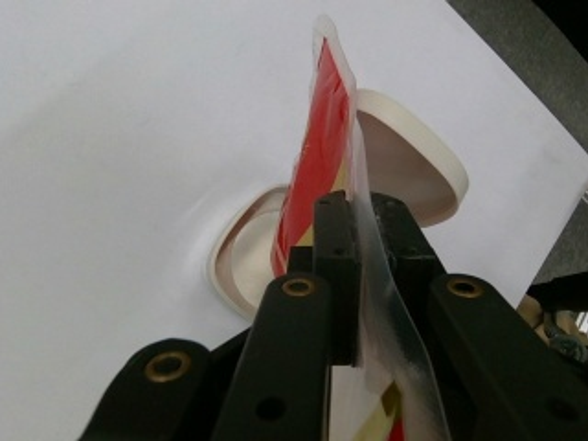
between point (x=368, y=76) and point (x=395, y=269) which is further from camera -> Point (x=368, y=76)
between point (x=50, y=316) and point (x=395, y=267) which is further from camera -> Point (x=50, y=316)
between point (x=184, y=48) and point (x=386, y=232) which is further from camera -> Point (x=184, y=48)
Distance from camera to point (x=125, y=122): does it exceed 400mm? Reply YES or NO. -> NO
